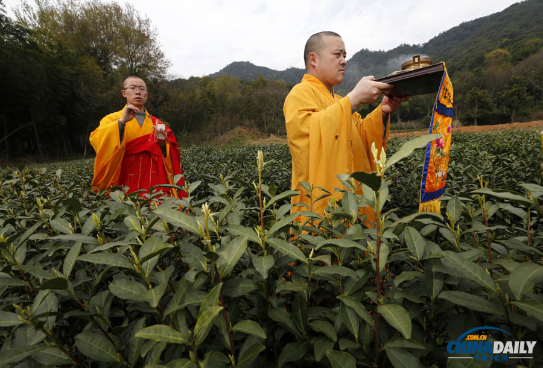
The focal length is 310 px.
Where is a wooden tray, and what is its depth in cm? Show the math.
Pixel: (415, 81)
Edge pixels: (376, 80), (442, 75)
Span in pixels = sqrt((442 - 376)^2 + (80 - 75)^2) = 66 px
Physical span: about 29.2 cm
Depth = focal length * physical span / span in pixels = 310 * 29.2 / 66 = 137.2 cm
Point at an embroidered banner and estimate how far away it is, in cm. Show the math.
Pixel: (438, 148)
Edge pixels: (429, 211), (444, 63)
Span in pixels = sqrt((444 - 429)^2 + (211 - 63)^2) = 149 px
Physical span: about 61.0 cm
Depth = focal length * physical span / span in pixels = 310 * 61.0 / 149 = 126.9 cm
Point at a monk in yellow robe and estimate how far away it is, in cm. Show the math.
Pixel: (332, 124)
Edge pixels: (323, 215), (337, 35)
Span in pixels = sqrt((337 - 323)^2 + (215 - 35)^2) = 181 px
Physical span: about 90.0 cm
Depth = focal length * physical span / span in pixels = 310 * 90.0 / 181 = 154.1 cm
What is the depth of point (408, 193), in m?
2.024
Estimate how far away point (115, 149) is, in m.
2.004
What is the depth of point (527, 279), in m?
0.575
